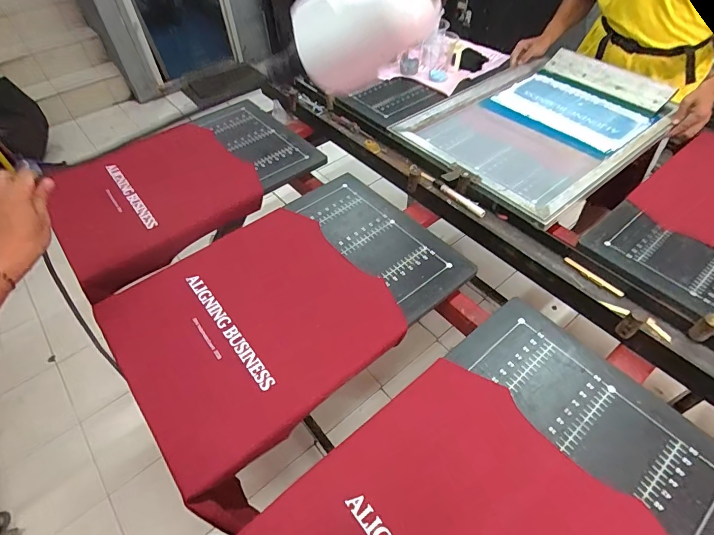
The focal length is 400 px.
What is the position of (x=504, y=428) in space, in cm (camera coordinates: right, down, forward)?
(21.3, 23.4, 58.1)

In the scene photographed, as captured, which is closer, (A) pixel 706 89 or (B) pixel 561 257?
(B) pixel 561 257

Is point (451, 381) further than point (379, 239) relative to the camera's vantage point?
No

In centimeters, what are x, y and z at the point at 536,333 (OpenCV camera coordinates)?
(30.4, 11.2, 67.9)

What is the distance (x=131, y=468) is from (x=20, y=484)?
459 mm

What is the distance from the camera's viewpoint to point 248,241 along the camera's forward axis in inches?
32.50

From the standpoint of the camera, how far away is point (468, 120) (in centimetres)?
112.2

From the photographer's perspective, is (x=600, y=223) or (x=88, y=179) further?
(x=88, y=179)

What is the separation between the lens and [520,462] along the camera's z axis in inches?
21.92

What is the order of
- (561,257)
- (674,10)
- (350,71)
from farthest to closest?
(674,10) → (561,257) → (350,71)

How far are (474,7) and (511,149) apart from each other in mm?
1377

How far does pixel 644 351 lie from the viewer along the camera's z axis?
25.91 inches

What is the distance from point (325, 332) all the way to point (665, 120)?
106.7cm

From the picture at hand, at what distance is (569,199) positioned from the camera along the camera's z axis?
861mm

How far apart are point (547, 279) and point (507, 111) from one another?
0.631 metres

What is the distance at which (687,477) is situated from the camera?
1.737 feet

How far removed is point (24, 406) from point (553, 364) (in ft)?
6.659

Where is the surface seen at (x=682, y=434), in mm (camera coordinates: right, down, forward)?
(460, 236, 566)

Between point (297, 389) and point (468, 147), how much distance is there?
787 millimetres

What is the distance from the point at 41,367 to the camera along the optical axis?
5.705ft

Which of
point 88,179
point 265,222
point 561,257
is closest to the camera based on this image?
point 561,257

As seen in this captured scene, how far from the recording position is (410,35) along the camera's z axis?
0.181 meters

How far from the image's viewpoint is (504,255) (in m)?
0.811
